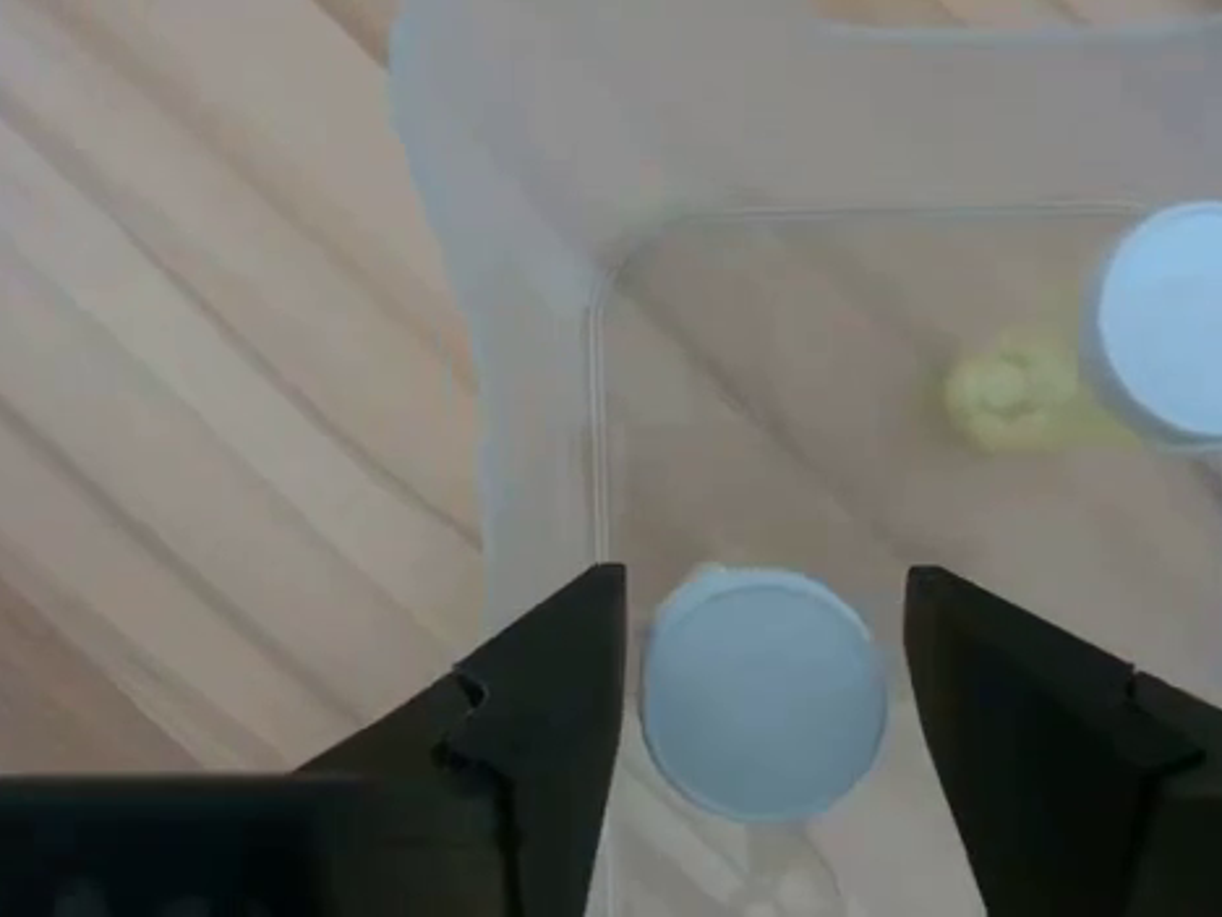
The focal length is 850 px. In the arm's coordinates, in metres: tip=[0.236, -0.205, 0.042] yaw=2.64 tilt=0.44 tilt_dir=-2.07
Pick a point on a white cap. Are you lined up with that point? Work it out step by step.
White cap: pixel (763, 696)
Going straight down, the gripper lands at: (778, 593)
Error right in the image ≈ -0.003 m
Error up in the image ≈ -0.010 m
Image right, in the arm's axes = (cos(yaw), sin(yaw)) = (cos(2.64), sin(2.64)) = (-0.877, 0.481)
Image up, in the arm's axes = (-sin(yaw), cos(yaw)) = (-0.481, -0.877)
Move = error right × image right + error up × image up = -0.003 × (-0.877, 0.481) + (-0.010) × (-0.481, -0.877) = (0.007, 0.007) m
Goal = tip + move = (0.236, -0.205) + (0.007, 0.007) = (0.243, -0.198) m
Distance to move = √(0.007² + 0.007²) = 0.010 m
Lined up (within 0.02 m)? 0.010 < 0.02, so yes
